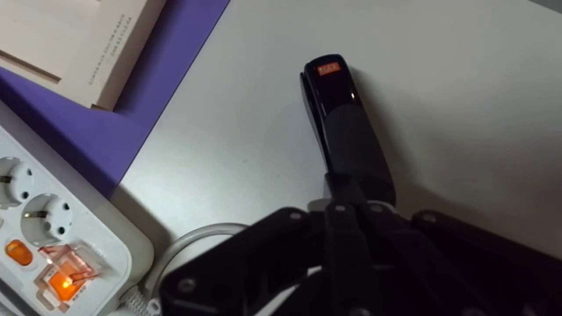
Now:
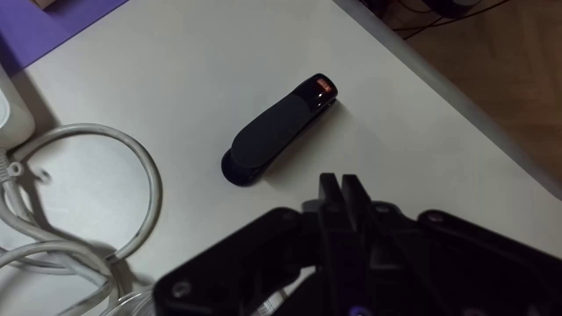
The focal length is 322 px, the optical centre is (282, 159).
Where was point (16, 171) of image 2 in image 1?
[156, 309]
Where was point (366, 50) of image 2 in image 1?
[501, 16]
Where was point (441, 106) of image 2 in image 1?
out of view
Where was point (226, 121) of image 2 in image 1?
hidden
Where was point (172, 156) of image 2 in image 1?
hidden
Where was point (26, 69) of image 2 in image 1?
[121, 183]
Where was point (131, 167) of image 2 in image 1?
hidden
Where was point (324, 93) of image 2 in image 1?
moved
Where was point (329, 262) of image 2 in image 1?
on the gripper
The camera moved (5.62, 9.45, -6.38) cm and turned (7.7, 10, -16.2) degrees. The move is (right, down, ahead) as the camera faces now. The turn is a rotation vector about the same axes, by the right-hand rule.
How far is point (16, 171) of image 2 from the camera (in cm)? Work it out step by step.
Same point in image 1: (156, 309)
Lens distortion: small
Without the rotation = (156, 309) rotated by (-7.7, -10, 16.2) degrees = (21, 326)
Shift in y = 326 − 171 = 155 px
Pixels from centre = 326 − 159 = 167 px
Depth = (focal length × move down − pixels from centre × move ahead) ÷ shift = (322 × 9.45 − 167 × (-6.38)) ÷ 155 = (3042.9 − (-1065.46)) ÷ 155 = 4108.36 ÷ 155 = 26.5 cm
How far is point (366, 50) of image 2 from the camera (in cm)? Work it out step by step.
Same point in image 1: (501, 16)
Lens distortion: small
Without the rotation = (501, 16) rotated by (-7.7, -10, 16.2) degrees = (442, 126)
Shift in x = 442 − 366 = 76 px
Pixels from centre = 442 − 282 = 160 px
Depth = (focal length × move right − pixels from centre × move ahead) ÷ shift = (322 × 5.62 − 160 × (-6.38)) ÷ 76 = (1809.64 − (-1020.8)) ÷ 76 = 2830.44 ÷ 76 = 37.2 cm
